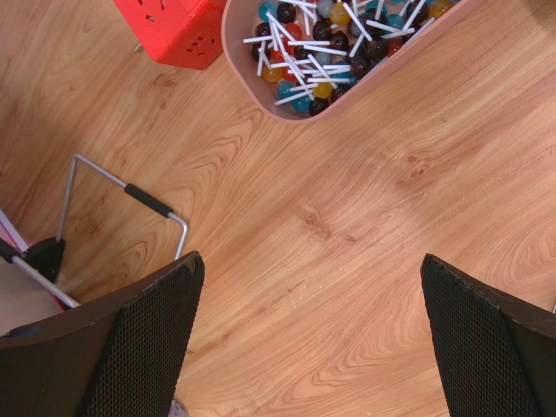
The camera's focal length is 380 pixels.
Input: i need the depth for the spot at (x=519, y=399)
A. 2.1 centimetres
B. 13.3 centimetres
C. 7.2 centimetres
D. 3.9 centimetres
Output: C.
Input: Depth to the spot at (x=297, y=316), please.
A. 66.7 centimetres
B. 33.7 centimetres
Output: B.
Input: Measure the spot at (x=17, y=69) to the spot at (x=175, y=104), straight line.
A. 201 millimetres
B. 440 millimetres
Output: A.
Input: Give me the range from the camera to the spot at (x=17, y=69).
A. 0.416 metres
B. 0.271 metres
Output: A.
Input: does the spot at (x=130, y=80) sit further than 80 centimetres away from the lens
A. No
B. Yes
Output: A.
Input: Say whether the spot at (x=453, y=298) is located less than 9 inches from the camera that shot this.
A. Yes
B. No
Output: A.
